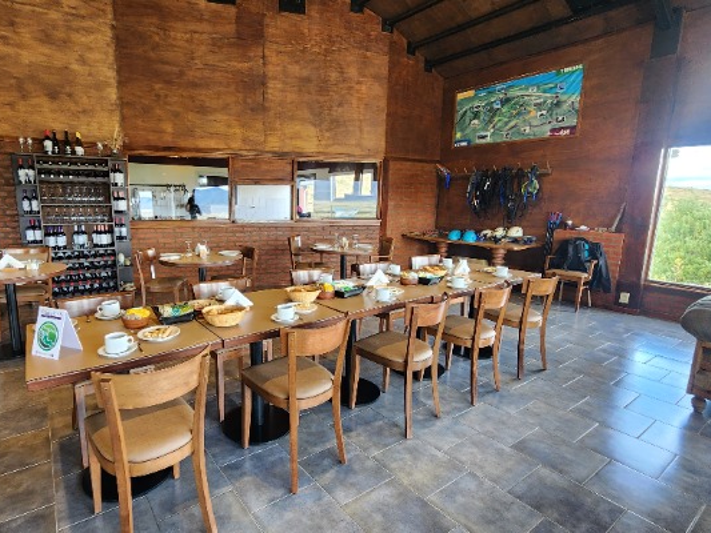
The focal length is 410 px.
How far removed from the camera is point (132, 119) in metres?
6.02

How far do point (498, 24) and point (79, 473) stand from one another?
7444 mm

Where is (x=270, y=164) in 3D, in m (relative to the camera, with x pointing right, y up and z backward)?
(-1.41, 1.69, -6.82)

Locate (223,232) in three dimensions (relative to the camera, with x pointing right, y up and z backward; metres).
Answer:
(-2.13, 0.55, -6.69)

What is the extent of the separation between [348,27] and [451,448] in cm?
686

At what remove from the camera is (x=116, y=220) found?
595 centimetres

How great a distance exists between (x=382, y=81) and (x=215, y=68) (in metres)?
2.80

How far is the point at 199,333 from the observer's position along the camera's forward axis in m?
2.24

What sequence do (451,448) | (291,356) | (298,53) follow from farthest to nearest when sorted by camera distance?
(298,53) > (451,448) > (291,356)

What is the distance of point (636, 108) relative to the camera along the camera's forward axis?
18.0 feet

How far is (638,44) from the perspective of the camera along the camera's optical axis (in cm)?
539

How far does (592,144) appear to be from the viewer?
5.95 m

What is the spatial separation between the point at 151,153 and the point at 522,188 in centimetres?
588

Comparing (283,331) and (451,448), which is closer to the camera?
(283,331)

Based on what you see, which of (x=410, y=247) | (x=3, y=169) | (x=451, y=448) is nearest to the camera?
(x=451, y=448)

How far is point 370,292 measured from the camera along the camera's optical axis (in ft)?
10.4

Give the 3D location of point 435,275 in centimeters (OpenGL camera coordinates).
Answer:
(72, -8, -366)

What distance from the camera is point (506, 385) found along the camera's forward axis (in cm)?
343

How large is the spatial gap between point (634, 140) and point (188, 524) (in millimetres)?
6543

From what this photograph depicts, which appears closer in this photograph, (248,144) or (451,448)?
(451,448)

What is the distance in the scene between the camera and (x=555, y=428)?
9.22 feet

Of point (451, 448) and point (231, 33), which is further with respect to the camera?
point (231, 33)

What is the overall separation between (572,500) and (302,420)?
1.70 m
